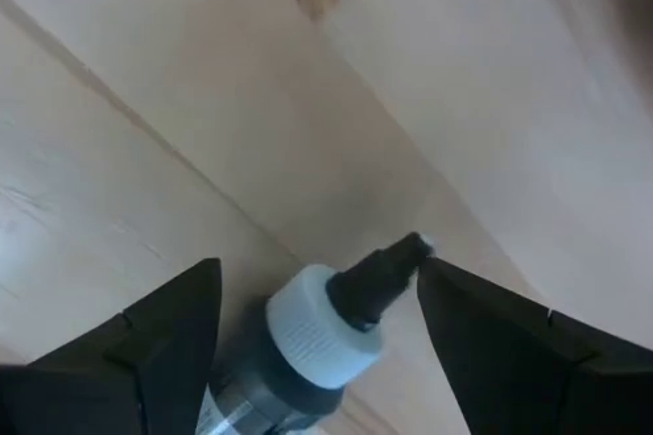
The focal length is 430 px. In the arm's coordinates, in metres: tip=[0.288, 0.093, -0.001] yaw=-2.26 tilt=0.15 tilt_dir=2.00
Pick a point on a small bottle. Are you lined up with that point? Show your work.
Small bottle: pixel (306, 344)
Going straight down, the gripper lands at: (321, 273)
Gap right in the picture ≈ -0.003 m
Gap up in the picture ≈ -0.007 m
Picture right, in the arm's axes = (cos(yaw), sin(yaw)) = (cos(-2.26), sin(-2.26)) = (-0.636, -0.772)
Picture up, in the arm's axes = (-sin(yaw), cos(yaw)) = (0.772, -0.636)
Move = gap right × picture right + gap up × picture up = -0.003 × (-0.636, -0.772) + (-0.007) × (0.772, -0.636) = (-0.003, 0.007) m
New position = tip + move = (0.288, 0.093) + (-0.003, 0.007) = (0.285, 0.100) m
Length of the move = √((-0.003)² + 0.007²) = 0.008 m
Lined up (within 0.02 m)? 0.008 < 0.02, so yes
